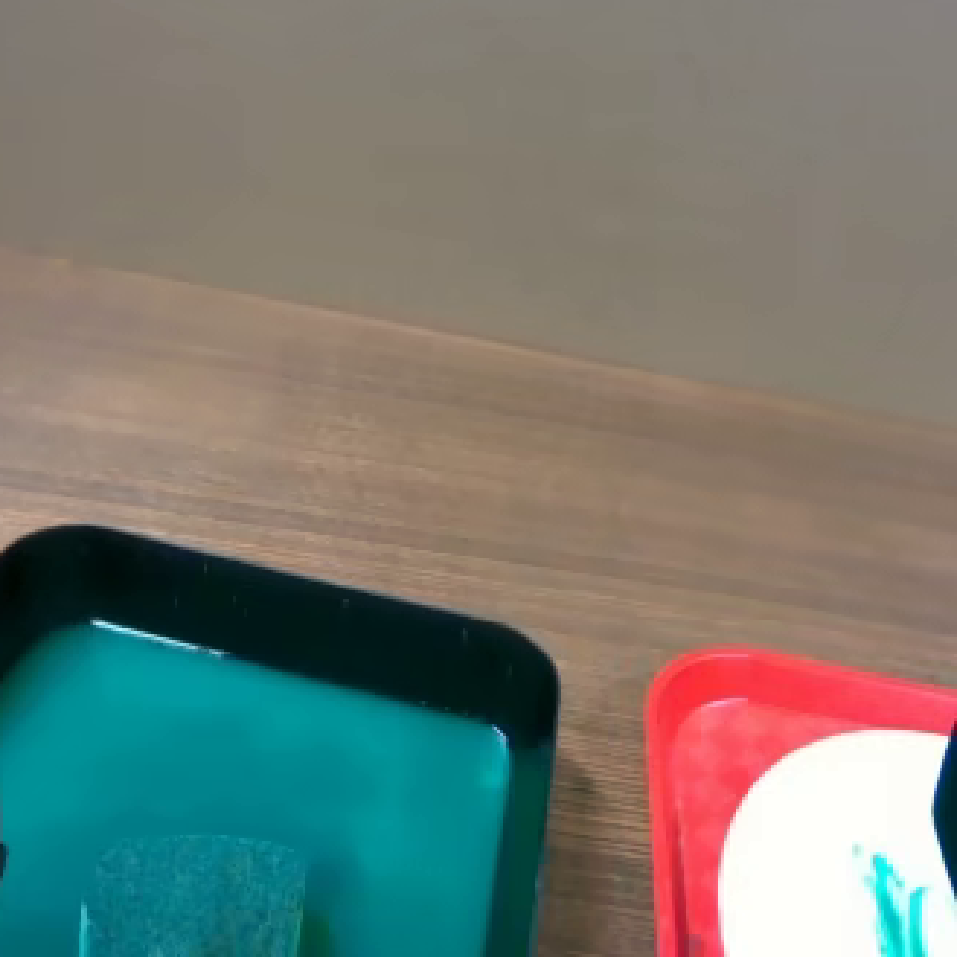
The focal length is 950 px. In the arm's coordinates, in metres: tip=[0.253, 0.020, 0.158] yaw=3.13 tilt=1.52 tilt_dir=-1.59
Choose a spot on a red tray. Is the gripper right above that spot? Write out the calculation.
Red tray: at (743, 699)
Where the gripper would land: below the picture
Error right in the picture: about 0.133 m
Error up in the picture: about 0.198 m
Picture right, in the arm's axes = (cos(yaw), sin(yaw)) = (cos(3.13), sin(3.13)) = (-1.000, 0.012)
Picture up, in the arm's axes = (-sin(yaw), cos(yaw)) = (-0.012, -1.000)
Move = error right * picture right + error up * picture up = 0.133 * (-1.000, 0.012) + 0.198 * (-0.012, -1.000) = (-0.135, -0.196) m
New position = tip + move = (0.253, 0.020) + (-0.135, -0.196) = (0.118, -0.176) m
Distance to move = sqrt((-0.135)^2 + (-0.196)^2) = 0.238 m
Lined up (within 0.02 m)? 0.238 >= 0.02, so no
